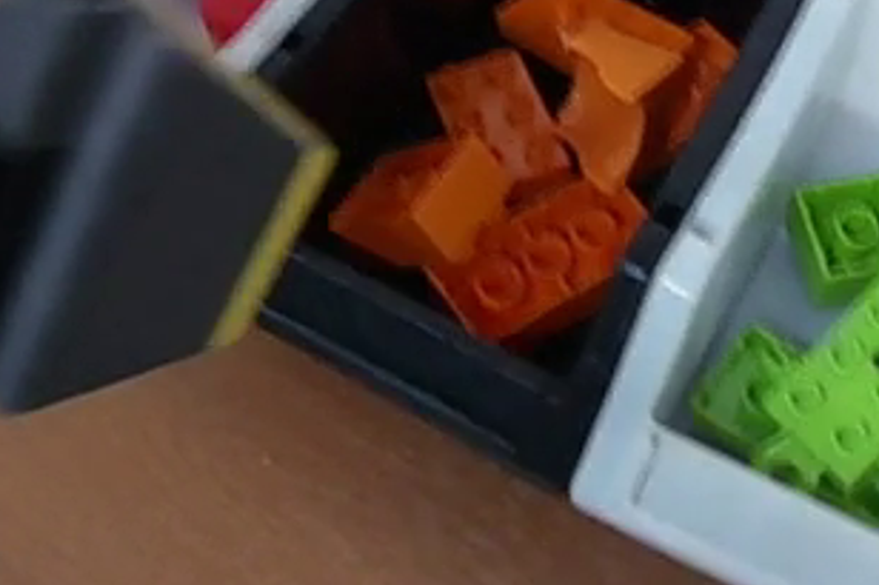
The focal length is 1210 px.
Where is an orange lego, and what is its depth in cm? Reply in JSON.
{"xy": [418, 209], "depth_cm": 32.4}
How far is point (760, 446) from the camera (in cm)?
29.7
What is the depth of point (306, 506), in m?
0.325
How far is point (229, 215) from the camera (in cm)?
16.1
